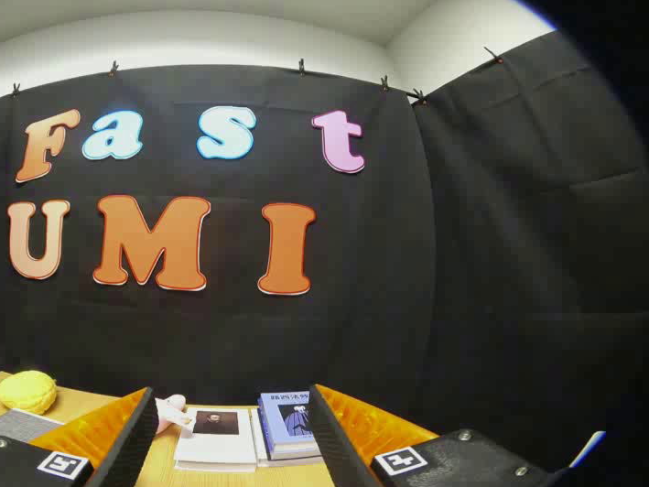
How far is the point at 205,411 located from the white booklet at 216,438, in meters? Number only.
0.126

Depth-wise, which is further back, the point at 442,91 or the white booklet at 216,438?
point at 442,91

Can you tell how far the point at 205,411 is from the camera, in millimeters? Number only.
569

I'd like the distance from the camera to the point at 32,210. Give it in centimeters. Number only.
63.9

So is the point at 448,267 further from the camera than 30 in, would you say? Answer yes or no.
Yes.

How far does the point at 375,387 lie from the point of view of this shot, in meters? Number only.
0.880

